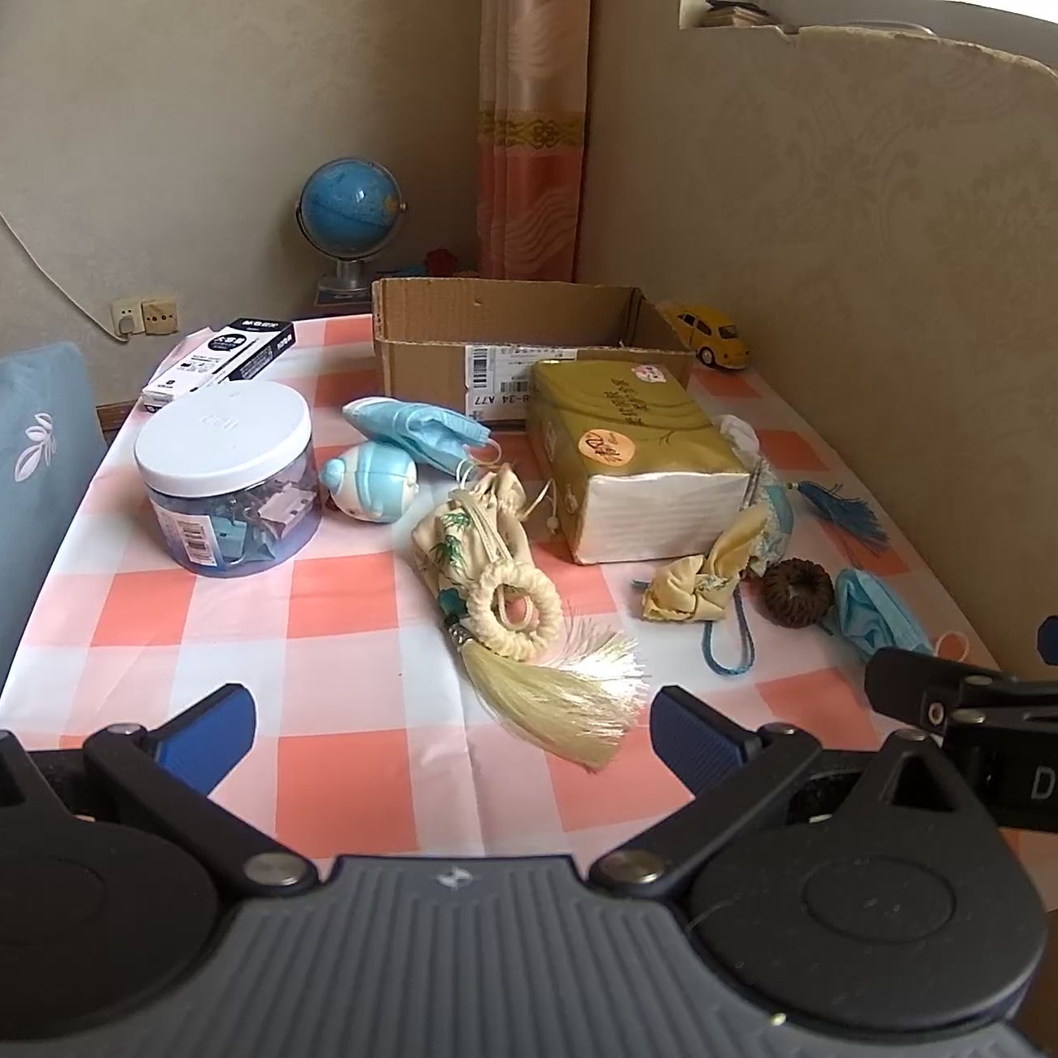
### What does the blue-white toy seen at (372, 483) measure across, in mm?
48 millimetres

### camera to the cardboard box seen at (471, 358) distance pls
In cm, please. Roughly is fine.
38 centimetres

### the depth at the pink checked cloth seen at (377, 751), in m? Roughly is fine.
0.24 metres

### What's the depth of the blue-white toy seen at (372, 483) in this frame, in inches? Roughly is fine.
13 inches

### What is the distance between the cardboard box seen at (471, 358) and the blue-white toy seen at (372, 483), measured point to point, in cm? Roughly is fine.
12 centimetres

